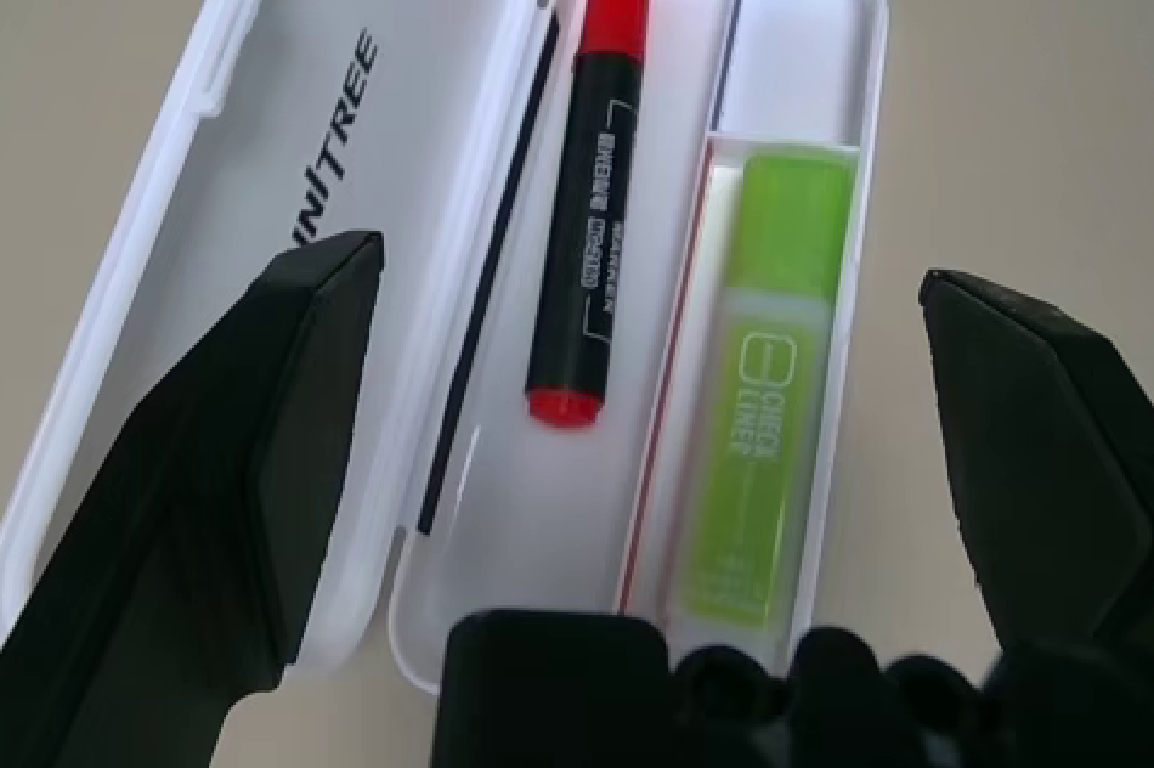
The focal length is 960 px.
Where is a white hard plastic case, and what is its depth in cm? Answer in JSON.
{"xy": [353, 83], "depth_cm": 20.2}
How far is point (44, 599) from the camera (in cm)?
6.8
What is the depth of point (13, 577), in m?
0.13
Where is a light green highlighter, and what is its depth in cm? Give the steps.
Pixel: (764, 382)
Edge pixels: (702, 395), (820, 413)
Apparent size = √((820 − 702)² + (413 − 395)²) = 119 px
Real size ≈ 2.6 cm
Distance = focal length × real size / apparent size = 960 × 2.6 / 119 = 21.0 cm
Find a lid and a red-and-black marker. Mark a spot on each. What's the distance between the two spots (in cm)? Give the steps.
Lid: pixel (795, 200), depth ≈ 22.4 cm
Red-and-black marker: pixel (574, 326), depth ≈ 21.8 cm
Offset in the image plane ≈ 5.9 cm
Depth offset = 22.4 − 21.8 = 0.6 cm
Distance = √(offset in the image plane² + depth offset²) = √(5.9² + 0.6²) = 5.9 cm
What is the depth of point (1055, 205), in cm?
22.2
